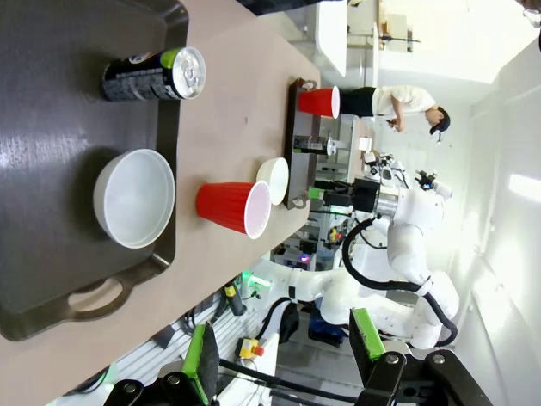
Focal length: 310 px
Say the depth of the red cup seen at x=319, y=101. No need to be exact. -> I'd say 90 cm.
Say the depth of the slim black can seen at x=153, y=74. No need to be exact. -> The depth is 26 cm.
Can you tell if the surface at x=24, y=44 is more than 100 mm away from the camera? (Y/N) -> Y
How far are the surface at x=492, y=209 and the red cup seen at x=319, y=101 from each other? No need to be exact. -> Around 344 cm, point to point.
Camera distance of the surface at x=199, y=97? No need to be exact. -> 48 cm.
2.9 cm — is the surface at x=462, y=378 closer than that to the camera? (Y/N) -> N
